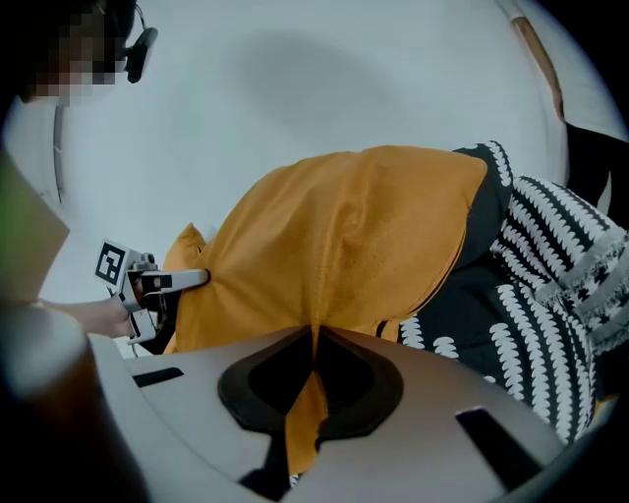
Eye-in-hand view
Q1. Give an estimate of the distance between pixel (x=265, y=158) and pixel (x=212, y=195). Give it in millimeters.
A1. Just about 208 mm.

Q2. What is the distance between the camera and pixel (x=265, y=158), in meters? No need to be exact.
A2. It's 0.32 m away.

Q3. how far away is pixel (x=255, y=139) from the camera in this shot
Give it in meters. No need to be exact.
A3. The camera is 0.29 m from pixel (x=255, y=139).

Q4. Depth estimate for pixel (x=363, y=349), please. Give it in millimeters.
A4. 70 mm.

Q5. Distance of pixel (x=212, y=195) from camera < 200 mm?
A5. nope

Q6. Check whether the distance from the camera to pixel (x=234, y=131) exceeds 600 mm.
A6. nope

